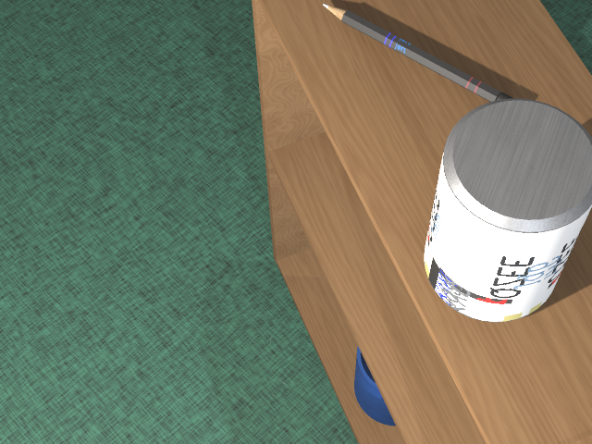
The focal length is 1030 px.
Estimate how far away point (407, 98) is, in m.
0.63
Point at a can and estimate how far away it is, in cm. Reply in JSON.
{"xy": [508, 207], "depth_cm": 46.6}
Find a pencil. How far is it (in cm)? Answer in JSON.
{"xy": [418, 55], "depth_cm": 63.7}
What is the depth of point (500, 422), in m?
0.53
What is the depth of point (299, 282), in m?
1.01
